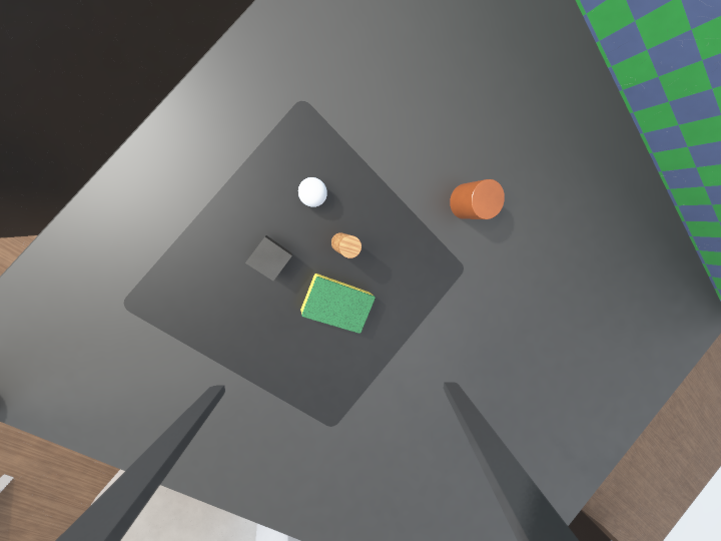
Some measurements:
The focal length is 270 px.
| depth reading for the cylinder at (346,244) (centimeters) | 36.2 |
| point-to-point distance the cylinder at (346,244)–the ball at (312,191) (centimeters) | 8.4 |
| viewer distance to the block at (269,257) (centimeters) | 36.8 |
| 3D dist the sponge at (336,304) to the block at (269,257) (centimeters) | 11.9 |
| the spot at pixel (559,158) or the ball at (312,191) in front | ball at (312,191) |
